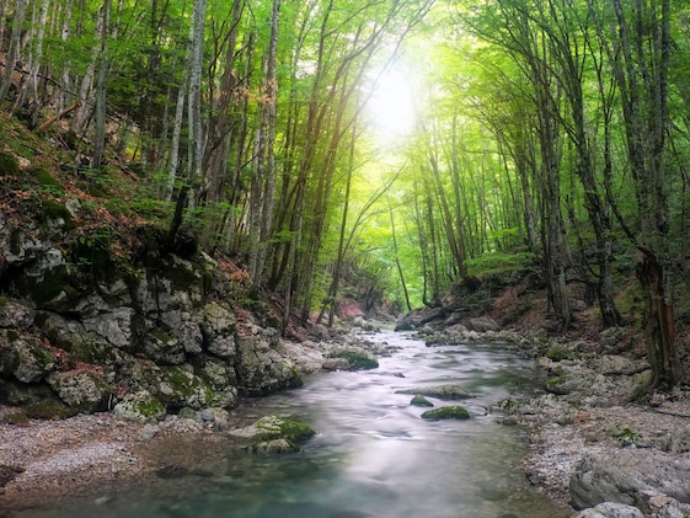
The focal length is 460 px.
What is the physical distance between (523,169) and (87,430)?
1813cm

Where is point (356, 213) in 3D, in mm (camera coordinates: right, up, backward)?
(868, 3508, -35521)

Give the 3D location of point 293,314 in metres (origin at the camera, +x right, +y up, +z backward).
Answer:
(-2.05, -2.20, -18.40)

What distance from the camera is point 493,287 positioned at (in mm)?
26526

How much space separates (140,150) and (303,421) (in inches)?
487

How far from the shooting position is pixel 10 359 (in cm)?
596

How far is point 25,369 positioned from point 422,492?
533cm

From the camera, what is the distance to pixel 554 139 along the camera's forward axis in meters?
17.0

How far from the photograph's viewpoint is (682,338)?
9.68 m

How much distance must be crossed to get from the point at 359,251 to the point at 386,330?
412 inches

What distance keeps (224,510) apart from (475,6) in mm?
12604

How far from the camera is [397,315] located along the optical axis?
5262cm

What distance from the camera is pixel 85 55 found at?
8.67 metres

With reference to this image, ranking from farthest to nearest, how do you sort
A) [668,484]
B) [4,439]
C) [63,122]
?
1. [63,122]
2. [4,439]
3. [668,484]

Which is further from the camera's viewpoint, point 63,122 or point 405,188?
point 405,188

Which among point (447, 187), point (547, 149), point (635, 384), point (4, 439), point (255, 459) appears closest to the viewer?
point (4, 439)

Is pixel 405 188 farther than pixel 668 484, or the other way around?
pixel 405 188

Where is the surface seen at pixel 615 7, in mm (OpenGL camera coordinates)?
(4811, 4459, -8079)

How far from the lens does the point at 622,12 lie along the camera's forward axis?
8438 mm

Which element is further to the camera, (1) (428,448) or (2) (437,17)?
(2) (437,17)

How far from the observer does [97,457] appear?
5573 millimetres

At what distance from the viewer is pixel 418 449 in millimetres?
7279

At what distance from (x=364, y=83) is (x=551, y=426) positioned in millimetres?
14887
